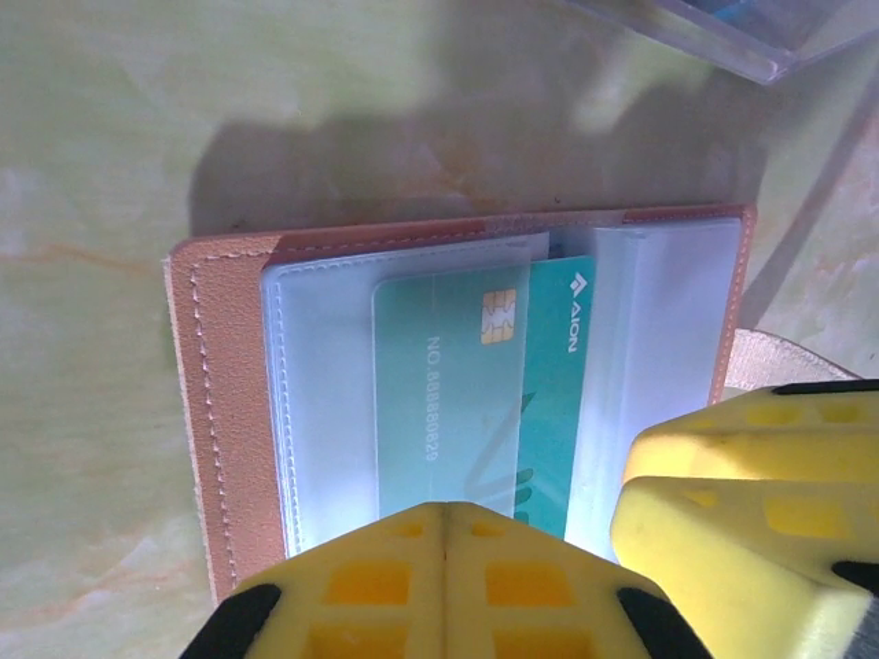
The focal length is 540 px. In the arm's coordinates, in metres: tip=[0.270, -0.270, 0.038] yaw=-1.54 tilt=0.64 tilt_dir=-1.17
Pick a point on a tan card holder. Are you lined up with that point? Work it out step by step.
Tan card holder: at (206, 412)
Going straight down, the gripper lands at: (403, 460)
Gap right in the picture ≈ -0.034 m
Gap up in the picture ≈ 0.015 m
Picture right, in the arm's axes = (cos(yaw), sin(yaw)) = (cos(-1.54), sin(-1.54)) = (0.031, -1.000)
Picture up, in the arm's axes = (-sin(yaw), cos(yaw)) = (1.000, 0.031)
Move = gap right × picture right + gap up × picture up = -0.034 × (0.031, -1.000) + 0.015 × (1.000, 0.031) = (0.014, 0.034) m
Goal = tip + move = (0.270, -0.270) + (0.014, 0.034) = (0.284, -0.236) m
Length of the move = √(0.014² + 0.034²) = 0.037 m
Lined up (within 0.02 m)? 0.037 ≥ 0.02, so no
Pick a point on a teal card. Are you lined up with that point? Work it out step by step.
Teal card: at (453, 398)
Going straight down, the gripper lands at: (403, 460)
Gap right in the picture ≈ 0.011 m
Gap up in the picture ≈ 0.011 m
Picture right, in the arm's axes = (cos(yaw), sin(yaw)) = (cos(-1.54), sin(-1.54)) = (0.031, -1.000)
Picture up, in the arm's axes = (-sin(yaw), cos(yaw)) = (1.000, 0.031)
Move = gap right × picture right + gap up × picture up = 0.011 × (0.031, -1.000) + 0.011 × (1.000, 0.031) = (0.011, -0.011) m
Goal = tip + move = (0.270, -0.270) + (0.011, -0.011) = (0.281, -0.281) m
Length of the move = √(0.011² + (-0.011)²) = 0.016 m
Lined up (within 0.02 m)? 0.016 < 0.02, so yes
